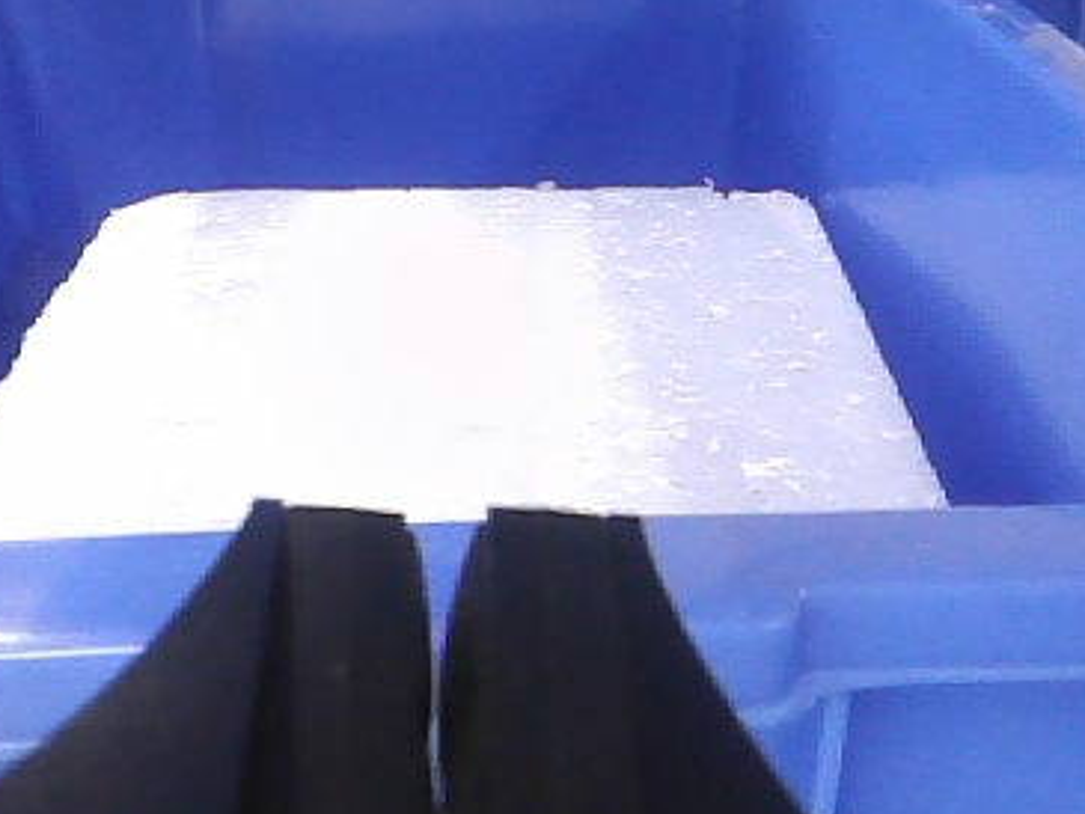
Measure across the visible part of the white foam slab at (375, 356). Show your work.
Physical size: about 24.6 cm
Edge pixels: (10, 370), (871, 338)
Size in pixels = sqrt((871 - 10)^2 + (370 - 338)^2) = 862 px
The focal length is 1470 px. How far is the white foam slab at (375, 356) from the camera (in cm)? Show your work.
Distance from the camera = focal length * physical size / size in pixels = 1470 * 24.6 / 862 = 42.0 cm
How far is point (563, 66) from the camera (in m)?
0.611
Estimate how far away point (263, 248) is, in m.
0.476
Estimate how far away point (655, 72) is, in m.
0.612
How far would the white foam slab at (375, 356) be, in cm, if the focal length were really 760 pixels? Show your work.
Distance from the camera = focal length * physical size / size in pixels = 760 * 24.6 / 862 = 21.7 cm
